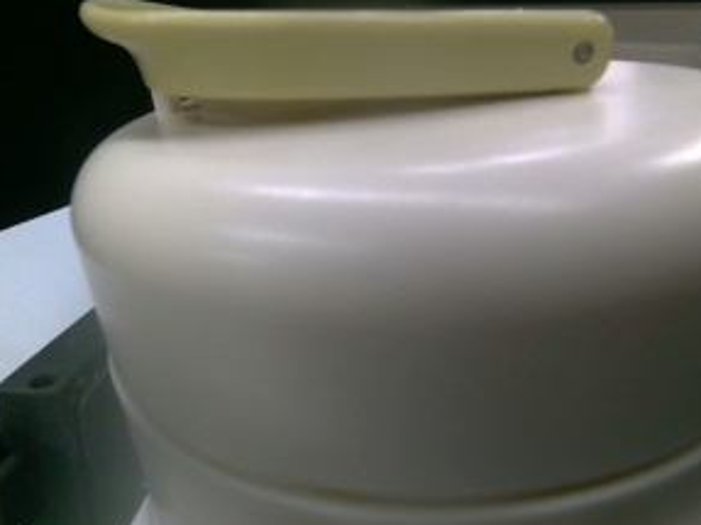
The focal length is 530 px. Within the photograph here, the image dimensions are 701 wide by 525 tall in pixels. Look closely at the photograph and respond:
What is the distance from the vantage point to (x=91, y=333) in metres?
0.073

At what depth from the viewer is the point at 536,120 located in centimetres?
5.1

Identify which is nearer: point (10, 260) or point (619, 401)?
point (619, 401)

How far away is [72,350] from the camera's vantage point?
6.9cm

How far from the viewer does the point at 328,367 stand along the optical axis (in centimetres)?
4.3

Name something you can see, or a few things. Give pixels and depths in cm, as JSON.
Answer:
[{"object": "cream lid", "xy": [445, 289], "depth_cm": 4.0}]

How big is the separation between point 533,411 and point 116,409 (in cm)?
5.4

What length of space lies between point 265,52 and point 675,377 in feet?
0.156

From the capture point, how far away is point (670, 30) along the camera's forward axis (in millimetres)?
1107

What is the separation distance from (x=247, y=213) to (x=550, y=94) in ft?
0.119

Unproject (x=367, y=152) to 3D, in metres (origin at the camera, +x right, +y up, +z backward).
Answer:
(0.002, 0.010, -0.048)

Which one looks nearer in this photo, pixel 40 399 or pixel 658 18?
pixel 40 399

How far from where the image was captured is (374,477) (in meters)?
0.047

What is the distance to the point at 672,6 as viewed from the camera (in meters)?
1.081

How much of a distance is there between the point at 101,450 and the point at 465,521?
1.82 inches

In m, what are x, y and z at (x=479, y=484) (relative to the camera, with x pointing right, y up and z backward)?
(0.011, -0.019, -0.046)

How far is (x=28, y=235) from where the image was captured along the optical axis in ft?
1.240

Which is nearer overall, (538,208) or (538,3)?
(538,208)
